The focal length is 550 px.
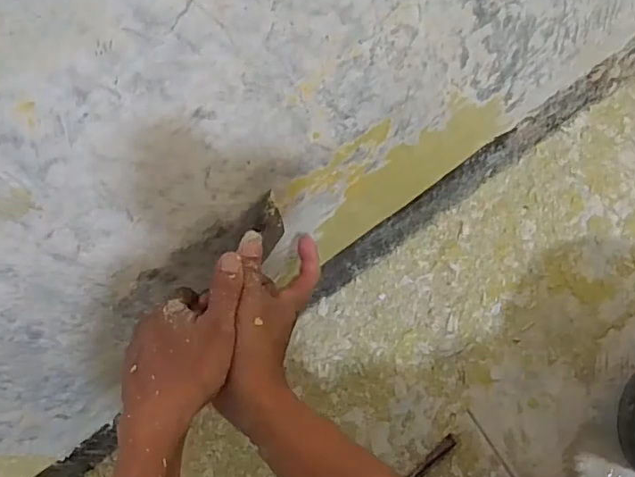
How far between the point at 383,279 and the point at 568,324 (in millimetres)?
233

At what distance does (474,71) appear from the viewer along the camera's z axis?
448 millimetres

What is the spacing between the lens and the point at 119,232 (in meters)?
0.356

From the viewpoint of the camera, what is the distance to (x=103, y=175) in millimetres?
307

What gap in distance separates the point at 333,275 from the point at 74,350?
12.09 inches

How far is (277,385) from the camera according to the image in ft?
1.213

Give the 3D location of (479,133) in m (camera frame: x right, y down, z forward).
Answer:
(0.171, -0.114, 0.555)

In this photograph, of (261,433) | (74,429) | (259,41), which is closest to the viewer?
(259,41)

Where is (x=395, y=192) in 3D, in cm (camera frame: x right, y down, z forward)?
(7.8, -4.7, 55.0)

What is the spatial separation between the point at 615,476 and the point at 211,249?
51.1 centimetres

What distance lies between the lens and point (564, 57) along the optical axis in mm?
514

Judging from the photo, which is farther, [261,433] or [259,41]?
[261,433]

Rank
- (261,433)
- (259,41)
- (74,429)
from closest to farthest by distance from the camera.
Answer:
(259,41) → (261,433) → (74,429)

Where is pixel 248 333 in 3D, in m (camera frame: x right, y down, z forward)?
(-0.047, 0.065, 0.372)

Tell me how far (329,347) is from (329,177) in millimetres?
271

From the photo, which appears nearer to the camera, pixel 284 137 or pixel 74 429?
pixel 284 137

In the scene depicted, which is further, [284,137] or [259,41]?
[284,137]

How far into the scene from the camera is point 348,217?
52.8 centimetres

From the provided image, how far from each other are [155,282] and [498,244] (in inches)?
16.32

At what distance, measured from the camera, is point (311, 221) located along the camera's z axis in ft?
1.641

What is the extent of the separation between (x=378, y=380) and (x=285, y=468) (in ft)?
0.948

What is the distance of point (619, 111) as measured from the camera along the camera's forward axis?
2.123 ft

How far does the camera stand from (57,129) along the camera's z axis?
260 mm
